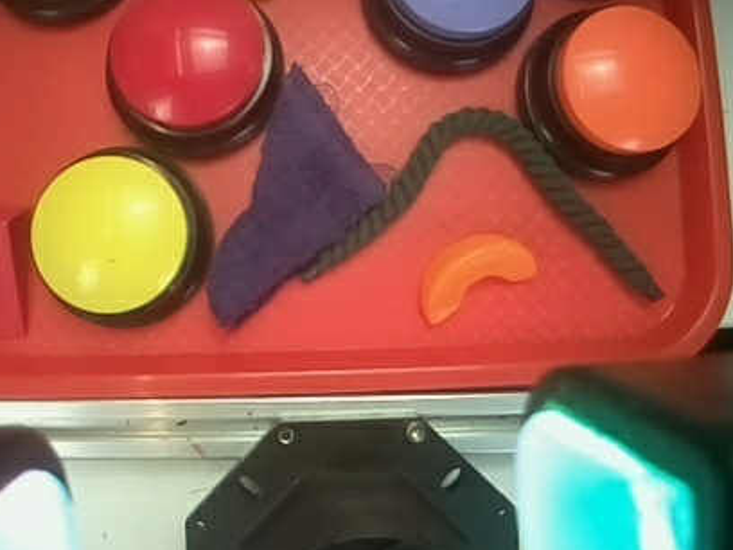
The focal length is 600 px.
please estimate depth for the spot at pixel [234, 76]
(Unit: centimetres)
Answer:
26.2 centimetres
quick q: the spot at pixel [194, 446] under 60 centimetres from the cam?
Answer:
yes
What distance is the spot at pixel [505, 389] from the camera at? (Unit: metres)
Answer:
0.301 metres
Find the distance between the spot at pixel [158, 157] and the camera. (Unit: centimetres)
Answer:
28.0 centimetres
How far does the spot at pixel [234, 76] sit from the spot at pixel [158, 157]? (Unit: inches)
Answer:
2.2 inches
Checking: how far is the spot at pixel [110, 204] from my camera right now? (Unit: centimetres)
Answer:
25.2 centimetres
